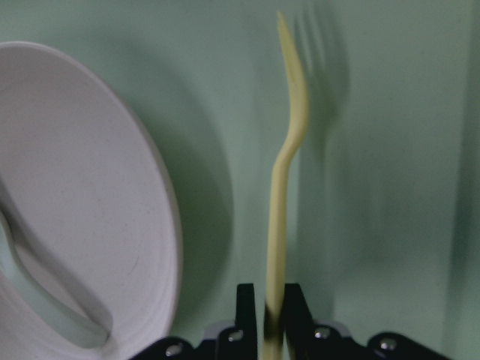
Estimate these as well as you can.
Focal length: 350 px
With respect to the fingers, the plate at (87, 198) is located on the left.
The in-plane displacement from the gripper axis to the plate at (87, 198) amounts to 4.0 inches left and 1.7 inches up.
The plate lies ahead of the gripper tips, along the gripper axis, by 1.7 inches.
